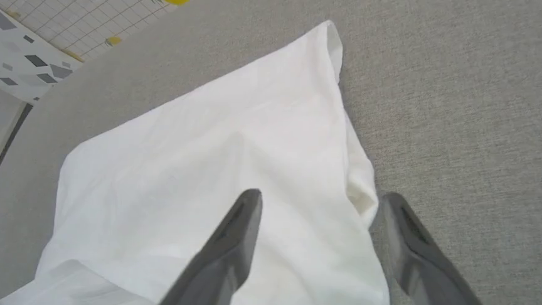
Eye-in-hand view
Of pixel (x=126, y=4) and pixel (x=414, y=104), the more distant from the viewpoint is pixel (x=126, y=4).
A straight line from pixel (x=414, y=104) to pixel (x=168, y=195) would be 17.9 cm long.
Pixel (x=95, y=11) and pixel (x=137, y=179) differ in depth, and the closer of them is pixel (x=137, y=179).
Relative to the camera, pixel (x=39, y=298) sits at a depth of 28.2 cm.
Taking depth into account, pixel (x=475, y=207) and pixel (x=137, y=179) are 24.0 cm apart.
